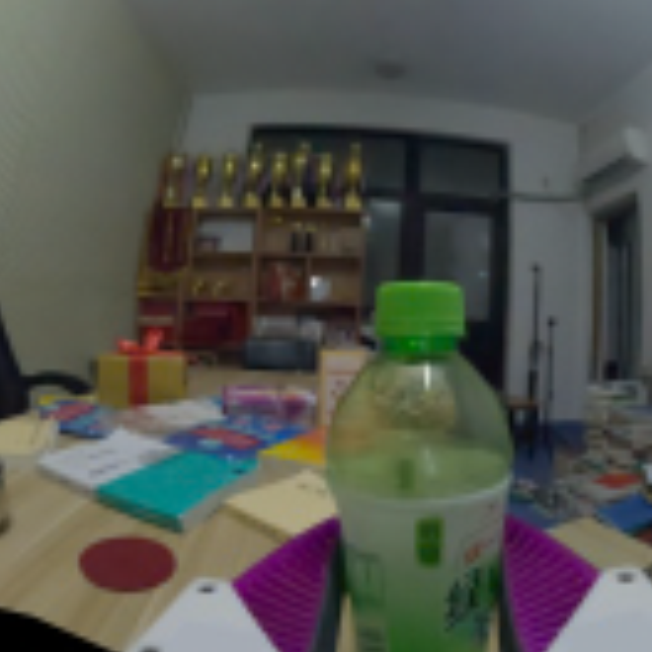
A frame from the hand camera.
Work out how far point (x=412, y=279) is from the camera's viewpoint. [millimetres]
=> 3520 mm.
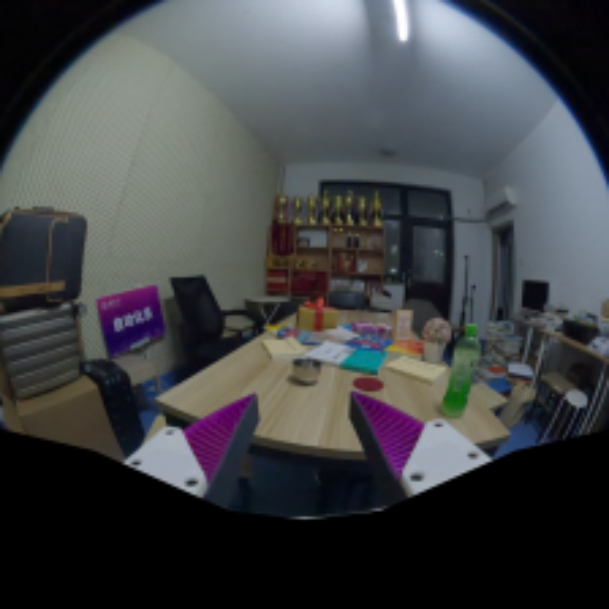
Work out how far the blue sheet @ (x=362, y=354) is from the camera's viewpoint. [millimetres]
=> 831 mm.
